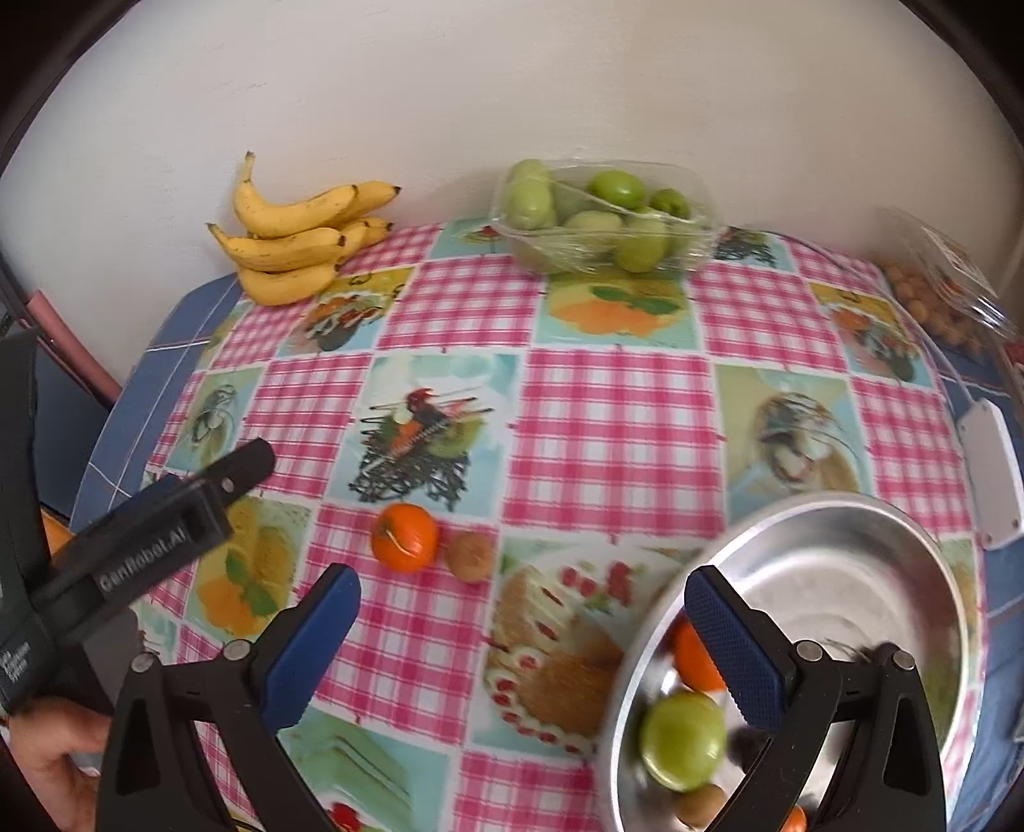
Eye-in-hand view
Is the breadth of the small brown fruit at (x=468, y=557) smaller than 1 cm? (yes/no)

No

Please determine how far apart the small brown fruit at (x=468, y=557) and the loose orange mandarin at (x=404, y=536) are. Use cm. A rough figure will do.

3 cm

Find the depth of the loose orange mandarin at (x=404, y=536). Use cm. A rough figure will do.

19 cm

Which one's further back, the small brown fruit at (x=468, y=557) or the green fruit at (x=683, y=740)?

The small brown fruit

